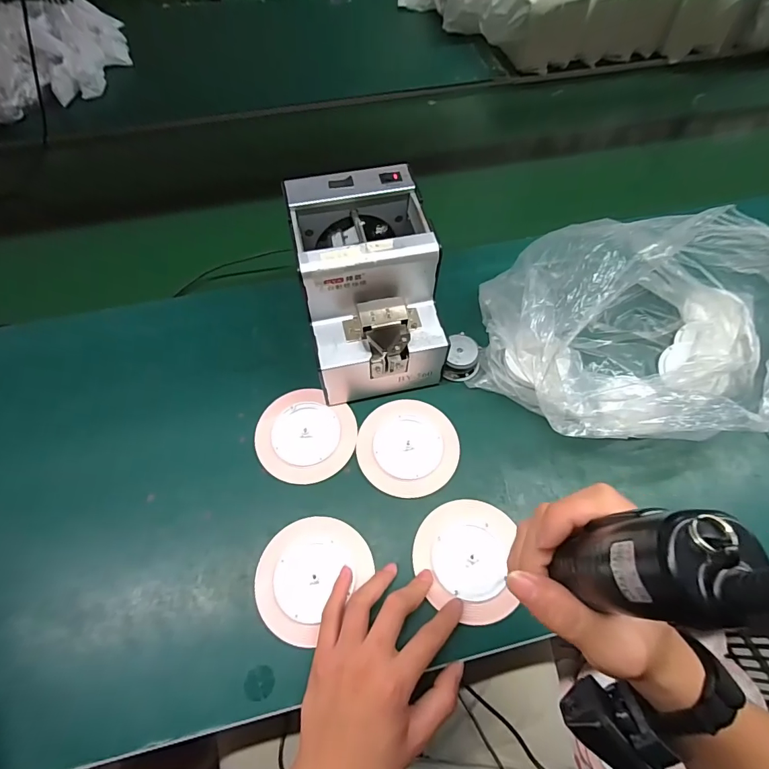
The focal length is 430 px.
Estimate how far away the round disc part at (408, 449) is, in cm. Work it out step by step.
Opposite edges: (355, 449), (460, 449)
Real size ≈ 10.6 cm
Size in the image = 460 - 355 = 105 px
Distance = focal length · real size / size in the image = 430 · 10.6 / 105 = 43.4 cm
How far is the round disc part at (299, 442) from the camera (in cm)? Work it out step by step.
Opposite edges: (254, 436), (357, 436)
Real size ≈ 10.5 cm
Size in the image = 357 - 254 = 103 px
Distance = focal length · real size / size in the image = 430 · 10.5 / 103 = 43.8 cm
